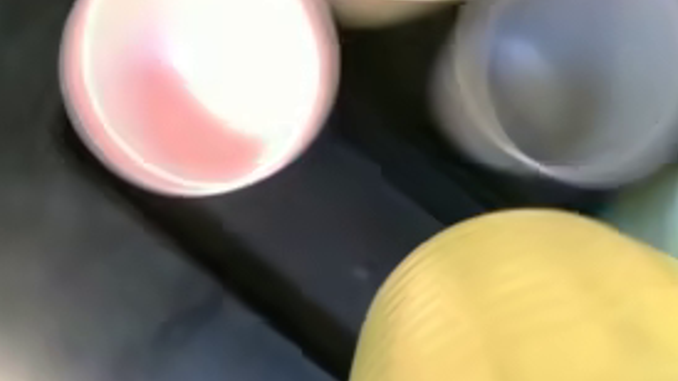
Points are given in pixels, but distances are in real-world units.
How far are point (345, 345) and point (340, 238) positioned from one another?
1.75 inches

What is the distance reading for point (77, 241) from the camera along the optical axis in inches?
12.39

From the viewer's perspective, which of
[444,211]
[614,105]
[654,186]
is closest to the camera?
[614,105]

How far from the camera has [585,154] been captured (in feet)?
0.888

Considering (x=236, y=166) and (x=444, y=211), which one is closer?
(x=236, y=166)

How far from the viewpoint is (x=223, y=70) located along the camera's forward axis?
10.44 inches

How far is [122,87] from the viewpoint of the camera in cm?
25.3

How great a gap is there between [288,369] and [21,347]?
0.108 m

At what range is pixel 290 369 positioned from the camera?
1.070ft

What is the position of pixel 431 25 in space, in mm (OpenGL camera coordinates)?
(36, 65, -335)

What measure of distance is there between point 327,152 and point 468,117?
0.297ft

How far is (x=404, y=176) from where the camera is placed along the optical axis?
1.119 feet

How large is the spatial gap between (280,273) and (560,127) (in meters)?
0.123

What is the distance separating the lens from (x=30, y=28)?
319 millimetres

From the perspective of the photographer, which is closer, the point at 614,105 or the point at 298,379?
the point at 614,105

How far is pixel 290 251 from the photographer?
13.03 inches

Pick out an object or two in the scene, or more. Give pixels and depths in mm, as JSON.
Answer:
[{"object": "pink cup", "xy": [199, 63], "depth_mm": 266}, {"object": "grey cup", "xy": [575, 58], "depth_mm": 276}]

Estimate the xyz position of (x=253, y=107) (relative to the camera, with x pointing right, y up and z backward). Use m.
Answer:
(-0.028, 0.026, -0.264)
